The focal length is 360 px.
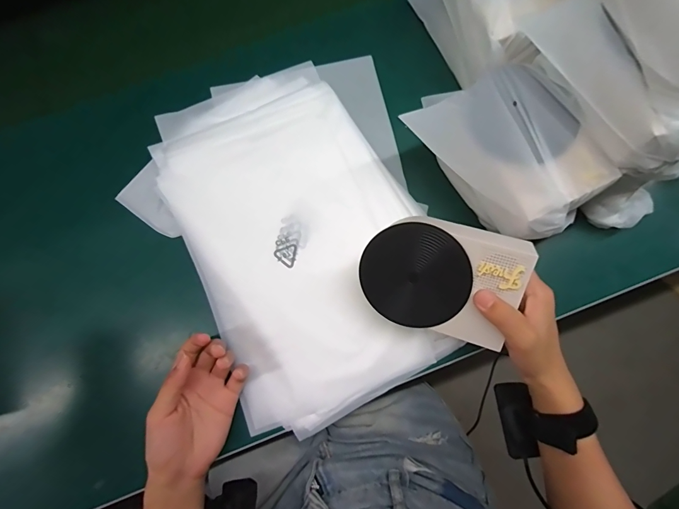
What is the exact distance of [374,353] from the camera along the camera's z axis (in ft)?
1.201

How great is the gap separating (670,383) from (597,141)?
1.079 meters

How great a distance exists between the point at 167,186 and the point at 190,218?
0.153 ft

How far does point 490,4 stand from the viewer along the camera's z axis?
1.107 ft

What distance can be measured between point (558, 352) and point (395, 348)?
144 millimetres

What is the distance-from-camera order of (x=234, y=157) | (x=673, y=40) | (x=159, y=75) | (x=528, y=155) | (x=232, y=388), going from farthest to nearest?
(x=159, y=75)
(x=234, y=157)
(x=232, y=388)
(x=528, y=155)
(x=673, y=40)

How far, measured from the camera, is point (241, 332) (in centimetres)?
37.4

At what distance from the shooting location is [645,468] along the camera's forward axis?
3.145 feet

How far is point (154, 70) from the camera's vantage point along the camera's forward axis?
61.2 cm

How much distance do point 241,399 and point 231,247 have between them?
0.516 feet

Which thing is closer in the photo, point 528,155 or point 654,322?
point 528,155

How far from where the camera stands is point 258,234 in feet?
1.268

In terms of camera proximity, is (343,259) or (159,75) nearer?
(343,259)

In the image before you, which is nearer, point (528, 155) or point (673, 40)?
point (673, 40)

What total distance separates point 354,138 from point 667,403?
1.195 m

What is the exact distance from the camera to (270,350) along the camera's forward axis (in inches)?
14.45

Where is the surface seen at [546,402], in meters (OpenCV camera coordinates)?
(0.182, 0.130, 0.315)

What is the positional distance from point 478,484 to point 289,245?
1.212ft

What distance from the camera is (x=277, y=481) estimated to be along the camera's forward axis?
17.12 inches

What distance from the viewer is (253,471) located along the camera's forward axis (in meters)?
0.443

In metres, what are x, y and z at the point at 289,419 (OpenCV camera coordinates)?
(-0.051, 0.165, 0.358)

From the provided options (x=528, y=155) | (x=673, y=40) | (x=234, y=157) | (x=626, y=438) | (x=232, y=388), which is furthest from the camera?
(x=626, y=438)

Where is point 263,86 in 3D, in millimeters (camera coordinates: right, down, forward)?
(-91, -200, 425)
